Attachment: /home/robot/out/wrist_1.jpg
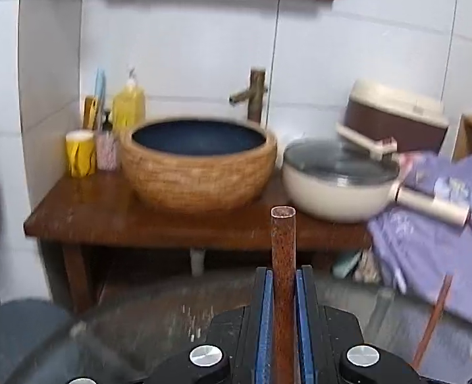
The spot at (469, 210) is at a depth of 0.784 m.
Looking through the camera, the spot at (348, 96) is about 1.219 m away.
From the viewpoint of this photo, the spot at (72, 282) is 0.917 m away.
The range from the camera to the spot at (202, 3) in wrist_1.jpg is 1.087 m.
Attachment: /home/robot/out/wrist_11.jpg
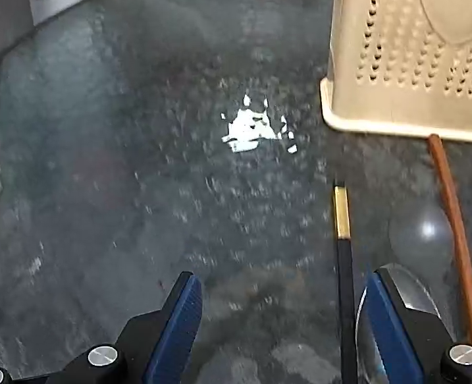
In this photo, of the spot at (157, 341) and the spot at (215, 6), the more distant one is the spot at (215, 6).
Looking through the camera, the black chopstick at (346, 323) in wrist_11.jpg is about 0.163 m away.
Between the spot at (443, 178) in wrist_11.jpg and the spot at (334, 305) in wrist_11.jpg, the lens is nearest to the spot at (334, 305) in wrist_11.jpg.
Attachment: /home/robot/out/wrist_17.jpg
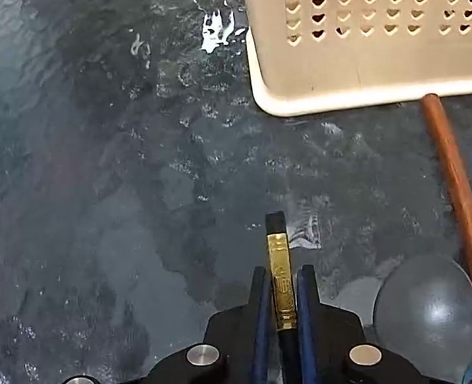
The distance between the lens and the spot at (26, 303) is 0.143 m.
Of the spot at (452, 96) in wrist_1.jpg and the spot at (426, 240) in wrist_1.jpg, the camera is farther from the spot at (452, 96) in wrist_1.jpg.
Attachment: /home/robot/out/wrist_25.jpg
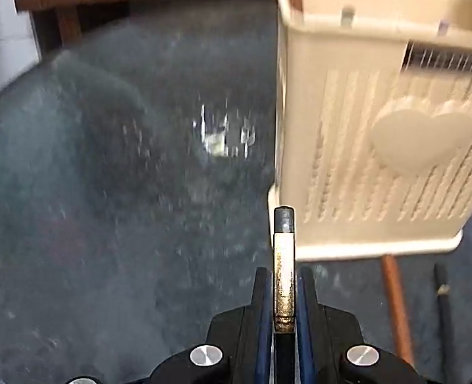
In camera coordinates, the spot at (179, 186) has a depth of 0.299 m.
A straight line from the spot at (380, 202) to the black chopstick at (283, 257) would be 0.115 m long.
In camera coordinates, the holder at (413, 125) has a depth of 0.171 m.
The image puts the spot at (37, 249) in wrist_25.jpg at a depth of 0.258 m.
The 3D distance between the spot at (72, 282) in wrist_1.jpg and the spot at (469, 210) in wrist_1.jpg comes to 0.940 m.
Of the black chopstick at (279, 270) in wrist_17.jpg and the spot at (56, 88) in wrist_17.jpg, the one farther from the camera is the spot at (56, 88) in wrist_17.jpg.
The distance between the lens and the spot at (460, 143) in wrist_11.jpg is 0.244 m.
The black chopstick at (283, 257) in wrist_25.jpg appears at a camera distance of 0.121 m.
